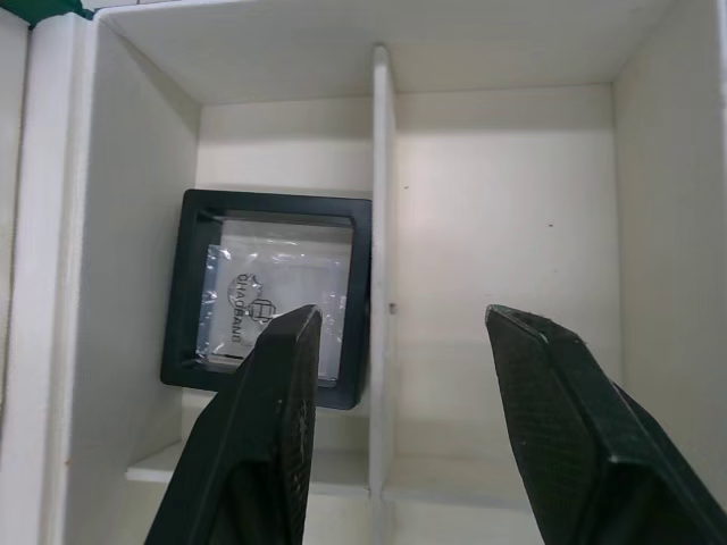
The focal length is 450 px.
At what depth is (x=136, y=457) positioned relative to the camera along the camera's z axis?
13.9 centimetres

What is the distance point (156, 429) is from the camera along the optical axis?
14.8 cm

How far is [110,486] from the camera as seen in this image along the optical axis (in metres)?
0.128

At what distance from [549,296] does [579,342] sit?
7.9cm

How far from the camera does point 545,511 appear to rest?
71 millimetres

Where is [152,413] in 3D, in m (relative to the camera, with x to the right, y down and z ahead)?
(-0.069, 0.047, 0.146)

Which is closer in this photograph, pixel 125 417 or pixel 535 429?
pixel 535 429

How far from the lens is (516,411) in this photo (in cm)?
8.3

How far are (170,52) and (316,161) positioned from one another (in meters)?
0.057

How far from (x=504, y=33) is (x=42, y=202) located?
0.446ft

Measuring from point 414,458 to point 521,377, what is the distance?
84mm

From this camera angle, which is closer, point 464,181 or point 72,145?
point 72,145

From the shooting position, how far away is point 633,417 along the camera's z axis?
0.061 m

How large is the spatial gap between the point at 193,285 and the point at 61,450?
5.9 centimetres

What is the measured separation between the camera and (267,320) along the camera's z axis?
0.508ft

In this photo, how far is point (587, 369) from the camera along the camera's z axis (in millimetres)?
68

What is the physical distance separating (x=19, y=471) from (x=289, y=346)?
95 millimetres

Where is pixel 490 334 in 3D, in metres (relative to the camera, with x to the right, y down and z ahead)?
(0.028, 0.014, 0.100)

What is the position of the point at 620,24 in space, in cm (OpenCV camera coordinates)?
(6.9, -6.7, 11.9)

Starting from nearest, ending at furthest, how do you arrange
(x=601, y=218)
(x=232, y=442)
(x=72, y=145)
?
(x=232, y=442), (x=72, y=145), (x=601, y=218)

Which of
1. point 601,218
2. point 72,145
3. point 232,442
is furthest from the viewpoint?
point 601,218

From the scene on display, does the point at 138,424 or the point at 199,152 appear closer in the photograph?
the point at 138,424

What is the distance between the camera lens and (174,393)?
15.7 cm
